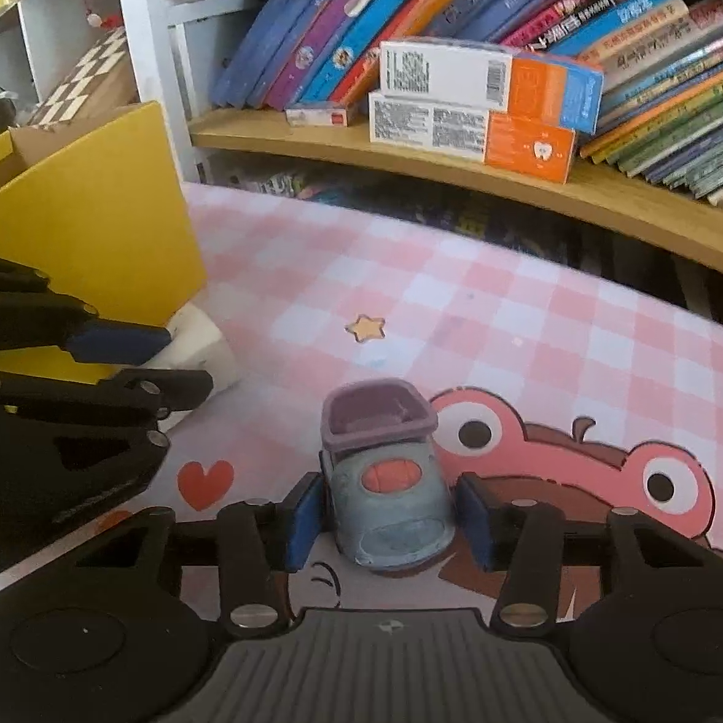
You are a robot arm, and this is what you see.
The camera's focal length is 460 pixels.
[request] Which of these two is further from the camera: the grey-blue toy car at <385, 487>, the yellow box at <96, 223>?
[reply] The yellow box sits farther back.
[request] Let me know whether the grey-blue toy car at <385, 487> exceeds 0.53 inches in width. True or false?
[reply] True.
